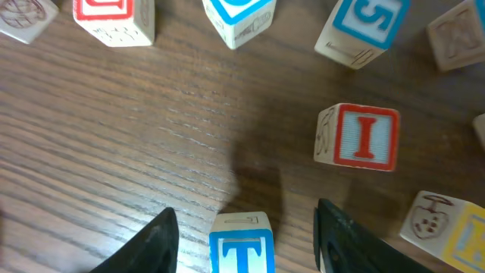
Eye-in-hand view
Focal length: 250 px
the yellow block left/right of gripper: Right.
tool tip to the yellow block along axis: 1.0 cm.
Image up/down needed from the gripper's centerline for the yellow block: Down.
